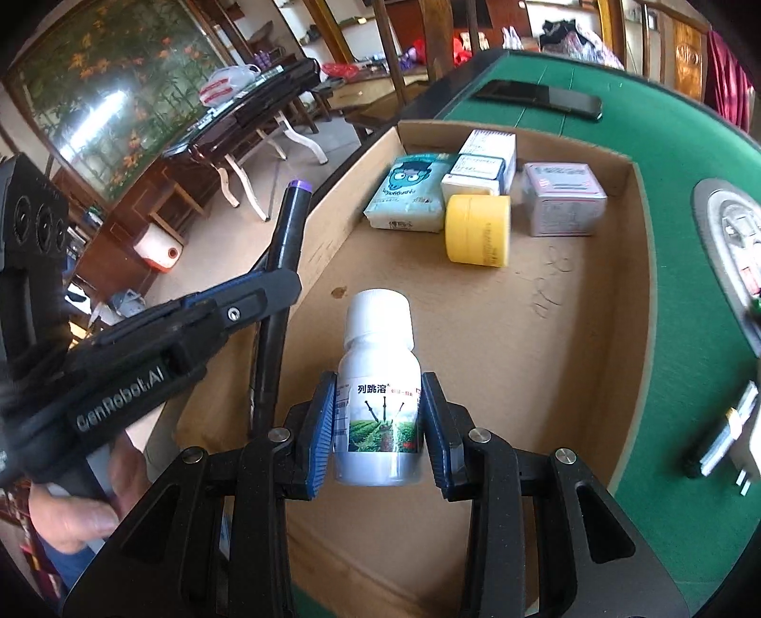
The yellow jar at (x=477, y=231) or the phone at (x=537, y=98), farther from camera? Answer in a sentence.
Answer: Comparing the yellow jar at (x=477, y=231) with the phone at (x=537, y=98), the object at greater depth is the phone.
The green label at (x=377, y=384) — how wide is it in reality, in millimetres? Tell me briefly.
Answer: For the green label at (x=377, y=384), the width is 28mm.
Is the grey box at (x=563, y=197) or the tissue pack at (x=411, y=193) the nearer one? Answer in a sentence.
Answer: Between the grey box at (x=563, y=197) and the tissue pack at (x=411, y=193), the one that comes first in depth is the grey box.
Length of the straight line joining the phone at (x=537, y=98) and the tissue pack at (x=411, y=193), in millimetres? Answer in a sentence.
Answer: Measured in 3D, the distance from the phone at (x=537, y=98) to the tissue pack at (x=411, y=193) is 235mm.
